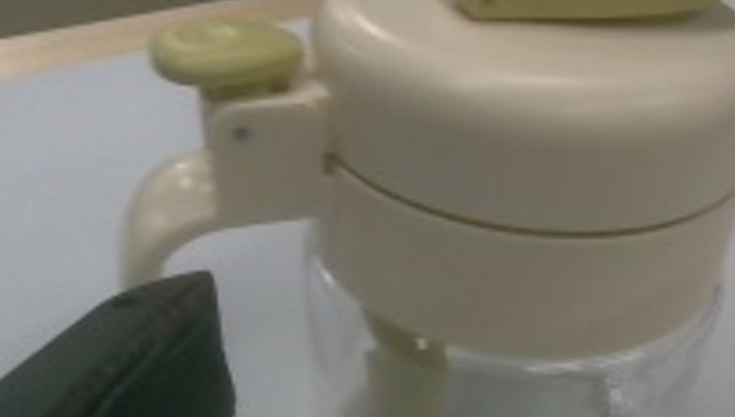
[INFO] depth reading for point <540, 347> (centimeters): 11.9
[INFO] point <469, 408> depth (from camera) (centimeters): 13.5
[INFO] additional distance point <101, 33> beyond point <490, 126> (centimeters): 36.5
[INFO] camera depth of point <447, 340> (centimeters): 12.4
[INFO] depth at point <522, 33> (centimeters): 11.5
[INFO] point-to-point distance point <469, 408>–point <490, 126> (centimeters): 5.5
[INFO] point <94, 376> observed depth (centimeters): 7.2
